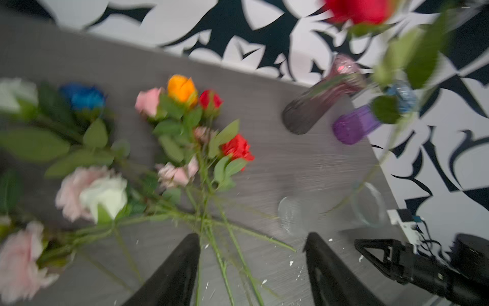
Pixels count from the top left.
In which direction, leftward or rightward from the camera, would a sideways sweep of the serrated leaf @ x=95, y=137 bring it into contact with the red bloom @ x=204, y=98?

rightward

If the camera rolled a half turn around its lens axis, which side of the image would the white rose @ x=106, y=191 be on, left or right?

right

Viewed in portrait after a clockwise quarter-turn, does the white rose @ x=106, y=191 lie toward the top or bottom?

top

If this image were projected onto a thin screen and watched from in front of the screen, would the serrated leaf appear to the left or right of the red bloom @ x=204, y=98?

left

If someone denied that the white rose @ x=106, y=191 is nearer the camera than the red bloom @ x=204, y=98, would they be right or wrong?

wrong

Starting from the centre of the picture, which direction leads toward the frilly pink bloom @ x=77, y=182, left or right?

left

